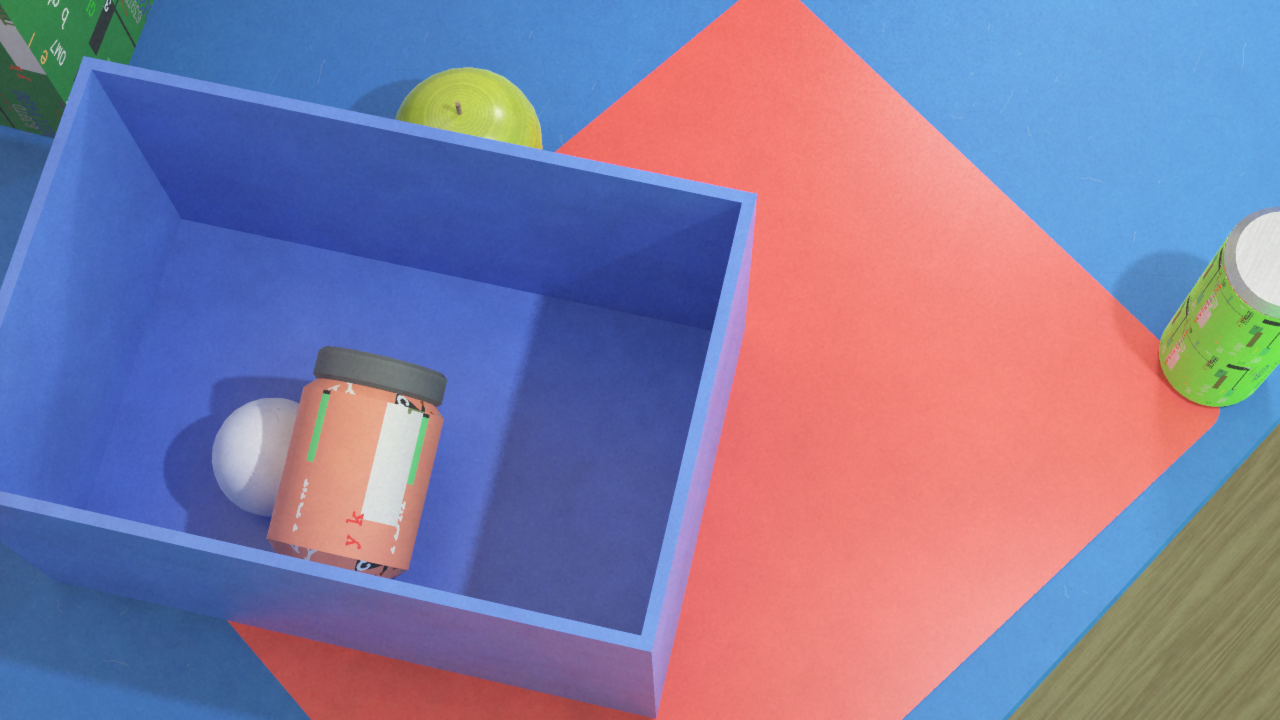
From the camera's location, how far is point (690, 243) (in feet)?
2.96

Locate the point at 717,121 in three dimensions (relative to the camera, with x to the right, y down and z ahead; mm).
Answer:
(40, -124, 1045)

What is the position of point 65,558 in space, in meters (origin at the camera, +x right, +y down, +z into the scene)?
(-0.258, 0.089, 0.900)

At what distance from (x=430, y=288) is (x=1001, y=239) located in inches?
11.48

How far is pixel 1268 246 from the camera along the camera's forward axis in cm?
87.4

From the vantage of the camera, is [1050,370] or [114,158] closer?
[114,158]

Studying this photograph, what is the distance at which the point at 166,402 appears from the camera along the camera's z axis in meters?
1.00

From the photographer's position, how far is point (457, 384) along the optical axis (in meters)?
1.00

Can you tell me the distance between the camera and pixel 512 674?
919mm

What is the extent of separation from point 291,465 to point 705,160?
28.0cm

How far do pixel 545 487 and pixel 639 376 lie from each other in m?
0.07

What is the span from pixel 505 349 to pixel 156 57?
0.25 meters

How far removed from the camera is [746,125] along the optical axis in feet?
3.43

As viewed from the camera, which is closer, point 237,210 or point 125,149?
point 125,149

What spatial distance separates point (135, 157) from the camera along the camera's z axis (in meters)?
0.95

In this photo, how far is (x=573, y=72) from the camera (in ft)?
3.47
